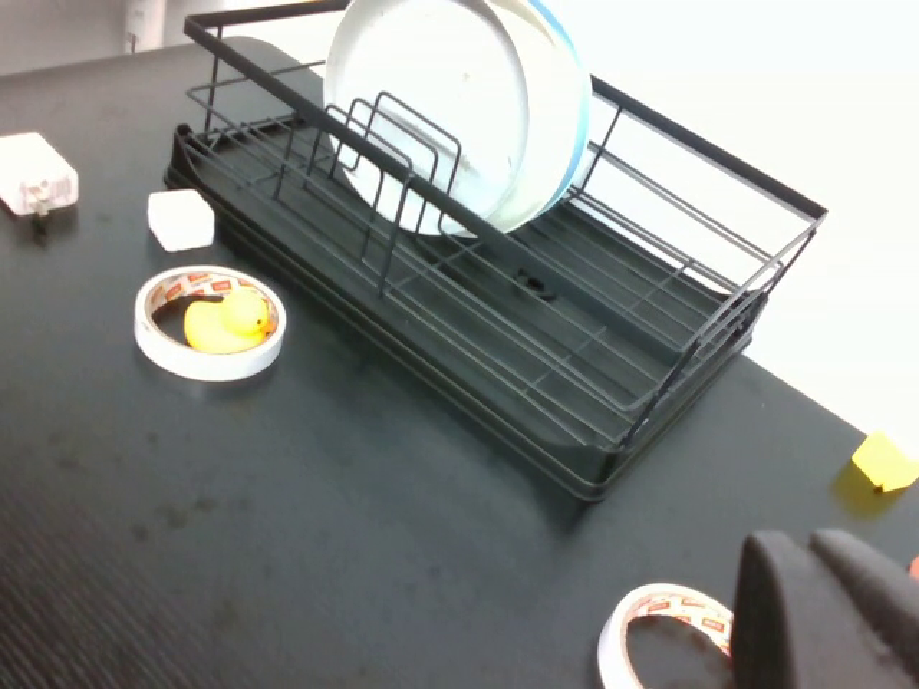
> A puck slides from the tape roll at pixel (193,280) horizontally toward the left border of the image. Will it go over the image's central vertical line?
No.
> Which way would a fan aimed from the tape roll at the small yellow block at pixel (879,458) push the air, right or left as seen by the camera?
Right.
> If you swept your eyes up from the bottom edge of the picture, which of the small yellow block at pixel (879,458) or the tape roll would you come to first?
The small yellow block.
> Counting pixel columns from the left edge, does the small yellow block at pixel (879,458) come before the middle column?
No.
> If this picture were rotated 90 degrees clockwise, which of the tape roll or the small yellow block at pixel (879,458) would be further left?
The small yellow block.
